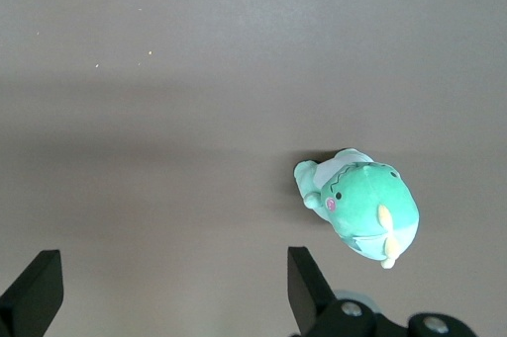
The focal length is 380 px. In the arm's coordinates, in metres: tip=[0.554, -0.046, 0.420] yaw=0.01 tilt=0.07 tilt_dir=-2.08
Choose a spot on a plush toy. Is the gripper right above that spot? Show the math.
Plush toy: pixel (354, 193)
Where the gripper would land: (200, 105)
Gap right in the picture ≈ 0.177 m
Gap up in the picture ≈ -0.078 m
Picture right, in the arm's axes = (cos(yaw), sin(yaw)) = (cos(0.01), sin(0.01)) = (1.000, 0.010)
Picture up, in the arm's axes = (-sin(yaw), cos(yaw)) = (-0.010, 1.000)
Move = gap right × picture right + gap up × picture up = 0.177 × (1.000, 0.010) + (-0.078) × (-0.010, 1.000) = (0.178, -0.076) m
Goal = tip + move = (0.554, -0.046) + (0.178, -0.076) = (0.732, -0.122) m
Length of the move = √(0.178² + (-0.076)²) = 0.194 m
Lined up (within 0.02 m)? 0.194 ≥ 0.02, so no
